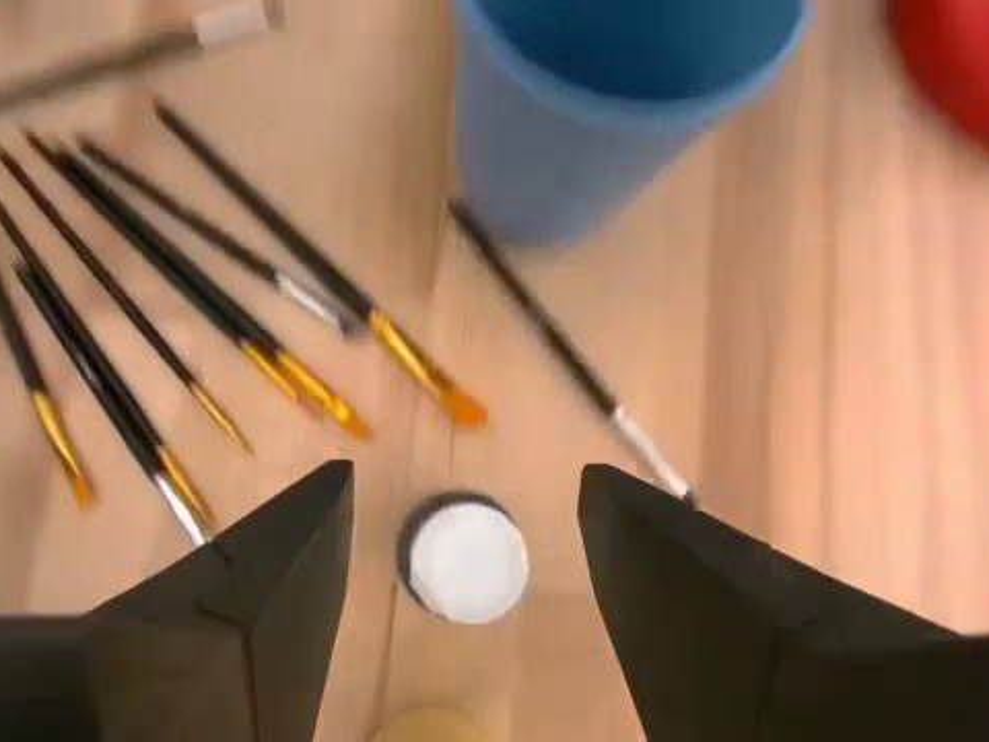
Estimate the distance from the fingertips to the black bottle at [464, 557]. About 4.7 cm
